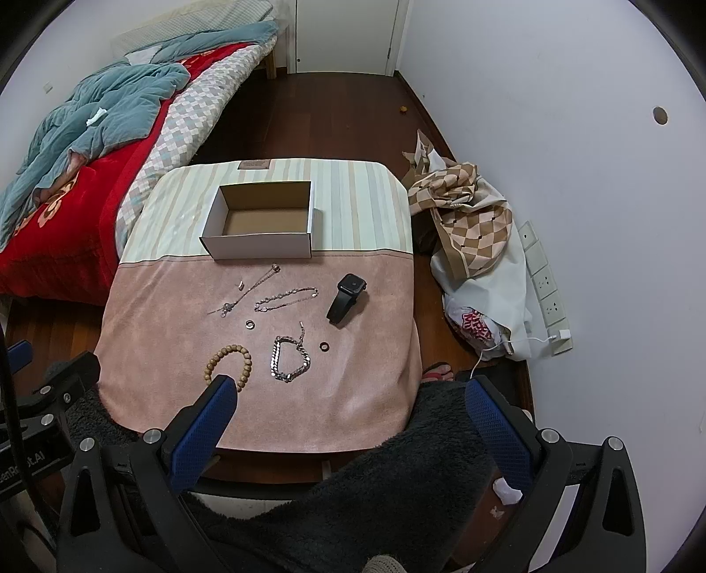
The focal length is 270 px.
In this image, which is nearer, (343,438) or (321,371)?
(343,438)

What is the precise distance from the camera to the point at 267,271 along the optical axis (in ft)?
1.447

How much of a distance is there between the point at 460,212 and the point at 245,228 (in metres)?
0.724

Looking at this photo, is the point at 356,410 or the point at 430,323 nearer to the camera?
the point at 356,410

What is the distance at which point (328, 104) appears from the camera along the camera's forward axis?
148.4cm

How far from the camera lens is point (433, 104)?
130.8 cm

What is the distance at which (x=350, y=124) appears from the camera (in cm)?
137.9

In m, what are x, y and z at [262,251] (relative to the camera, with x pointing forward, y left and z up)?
(0.430, 0.146, 0.080)

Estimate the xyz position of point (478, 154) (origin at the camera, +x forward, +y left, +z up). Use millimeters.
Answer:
(985, -567, 646)

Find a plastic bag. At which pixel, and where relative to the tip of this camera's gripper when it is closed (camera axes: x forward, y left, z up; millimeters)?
(479,328), offset (599, -374, -47)

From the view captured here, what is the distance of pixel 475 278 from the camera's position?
0.808 metres

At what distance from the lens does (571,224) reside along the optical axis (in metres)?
0.564

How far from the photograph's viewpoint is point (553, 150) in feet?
1.843

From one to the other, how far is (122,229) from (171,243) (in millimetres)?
170

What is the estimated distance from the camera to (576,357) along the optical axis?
567 mm

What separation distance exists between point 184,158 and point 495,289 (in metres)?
1.013

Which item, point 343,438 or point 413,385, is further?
point 413,385
